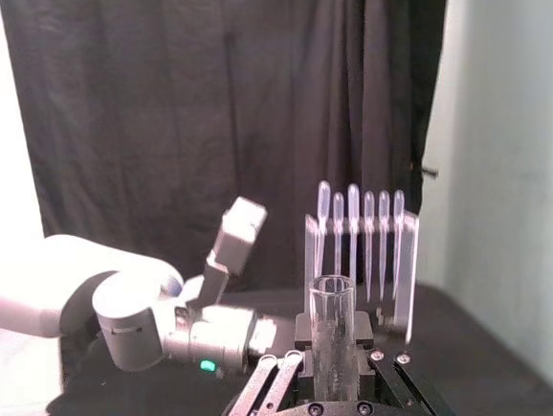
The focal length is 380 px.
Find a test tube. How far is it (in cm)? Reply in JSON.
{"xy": [339, 300], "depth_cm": 14.5}
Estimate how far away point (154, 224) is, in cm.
126.1
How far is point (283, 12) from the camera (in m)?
1.090
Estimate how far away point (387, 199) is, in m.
0.544
